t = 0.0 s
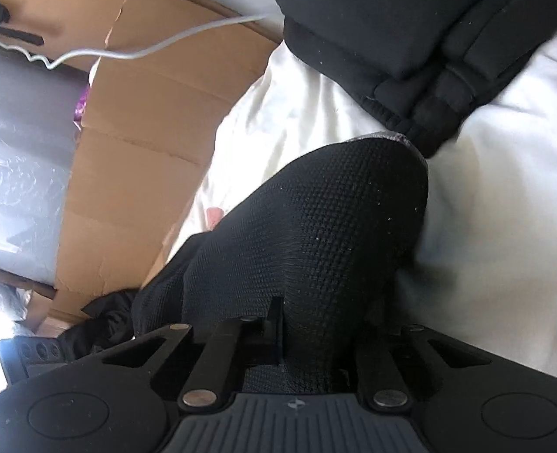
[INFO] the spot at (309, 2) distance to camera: 21.9cm
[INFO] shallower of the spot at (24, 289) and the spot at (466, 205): The spot at (466, 205)
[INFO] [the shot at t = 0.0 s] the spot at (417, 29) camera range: 13.6cm
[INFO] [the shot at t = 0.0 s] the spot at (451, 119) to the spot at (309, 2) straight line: 16.0cm
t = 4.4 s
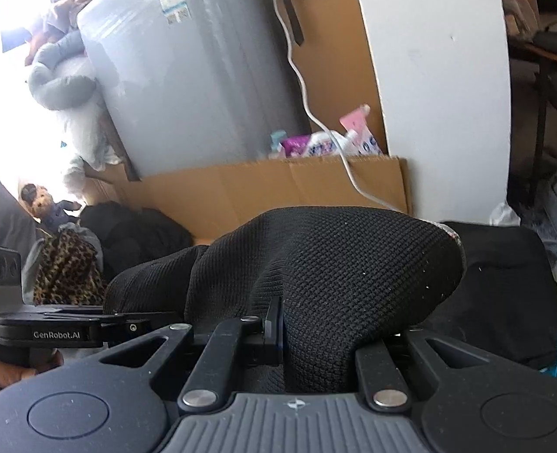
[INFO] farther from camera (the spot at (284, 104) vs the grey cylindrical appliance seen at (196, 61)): The spot at (284, 104)
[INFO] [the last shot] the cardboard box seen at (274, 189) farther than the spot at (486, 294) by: 29.7cm
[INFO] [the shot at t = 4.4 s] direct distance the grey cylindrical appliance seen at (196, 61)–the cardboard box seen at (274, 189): 35.4cm
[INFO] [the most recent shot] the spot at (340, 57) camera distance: 77.8cm
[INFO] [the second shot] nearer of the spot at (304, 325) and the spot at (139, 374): The spot at (139, 374)
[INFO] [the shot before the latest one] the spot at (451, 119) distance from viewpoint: 14.6cm
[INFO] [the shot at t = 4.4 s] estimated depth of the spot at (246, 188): 76.9cm
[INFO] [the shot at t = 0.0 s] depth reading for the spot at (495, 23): 10.8cm
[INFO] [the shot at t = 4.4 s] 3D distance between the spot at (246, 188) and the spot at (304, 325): 69.4cm
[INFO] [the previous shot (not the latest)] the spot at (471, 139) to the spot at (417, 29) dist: 6.5cm
